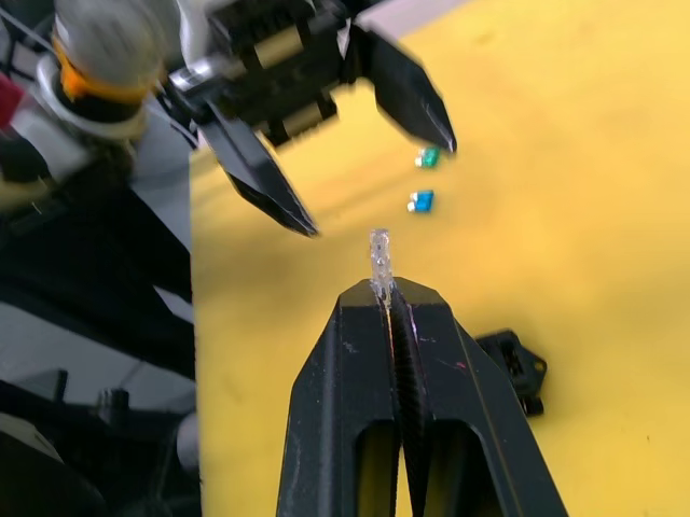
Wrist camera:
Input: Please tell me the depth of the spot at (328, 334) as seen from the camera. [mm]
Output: 72
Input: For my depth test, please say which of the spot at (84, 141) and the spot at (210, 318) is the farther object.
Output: spot at (210, 318)
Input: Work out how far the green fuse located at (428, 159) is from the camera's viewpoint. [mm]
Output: 353
